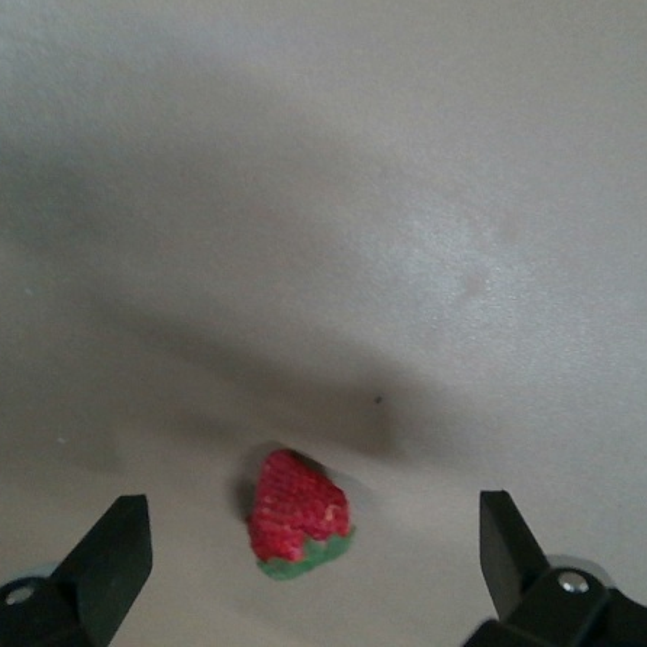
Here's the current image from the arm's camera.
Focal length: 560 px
### how far to the strawberry from the fingertips
Measure in centimetres. Return JSON.
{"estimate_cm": 0.6}

